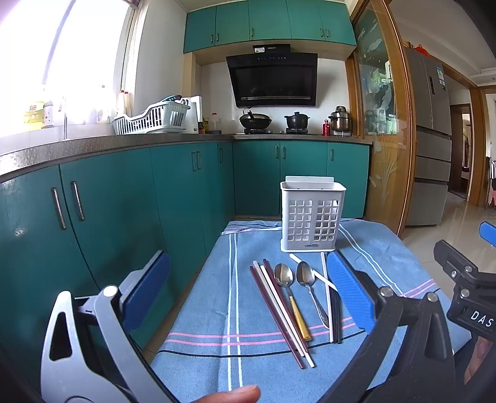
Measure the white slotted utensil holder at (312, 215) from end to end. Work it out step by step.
True span ≈ 18.2 cm
Edge pixels: (312, 176), (313, 251)
Span in pixels = √((313 - 312)² + (251 - 176)²) = 75 px
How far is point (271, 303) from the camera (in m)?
0.285
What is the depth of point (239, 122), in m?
2.070
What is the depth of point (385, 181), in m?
1.220
